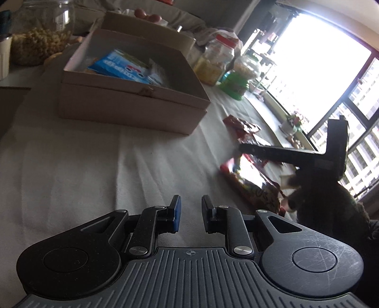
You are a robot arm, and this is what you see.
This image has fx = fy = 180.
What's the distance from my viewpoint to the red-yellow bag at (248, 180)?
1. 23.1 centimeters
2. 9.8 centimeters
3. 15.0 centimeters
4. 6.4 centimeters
1

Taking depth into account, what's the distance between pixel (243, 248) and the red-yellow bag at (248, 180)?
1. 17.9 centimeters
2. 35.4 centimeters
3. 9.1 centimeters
1

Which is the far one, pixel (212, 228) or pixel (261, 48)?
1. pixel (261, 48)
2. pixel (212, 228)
1

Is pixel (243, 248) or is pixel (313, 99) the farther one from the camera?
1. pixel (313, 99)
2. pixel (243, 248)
1

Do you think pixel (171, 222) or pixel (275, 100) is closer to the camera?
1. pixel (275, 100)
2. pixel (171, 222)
2

